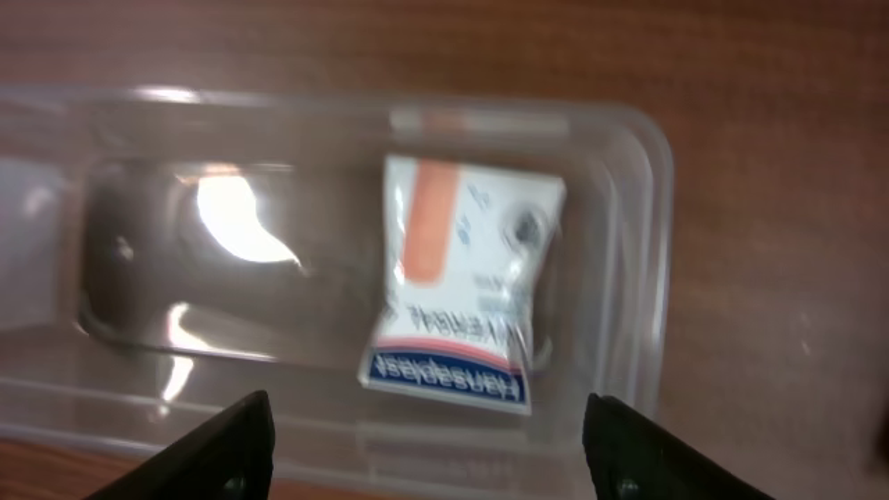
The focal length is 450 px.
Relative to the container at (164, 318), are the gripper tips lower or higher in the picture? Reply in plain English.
The gripper tips are lower in the picture.
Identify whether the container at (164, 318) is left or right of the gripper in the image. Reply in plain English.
The container is positioned to the gripper's left.
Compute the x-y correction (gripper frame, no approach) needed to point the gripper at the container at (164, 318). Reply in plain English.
Move 6.5 inches left and 3.1 inches down.
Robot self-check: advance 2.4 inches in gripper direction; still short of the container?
yes
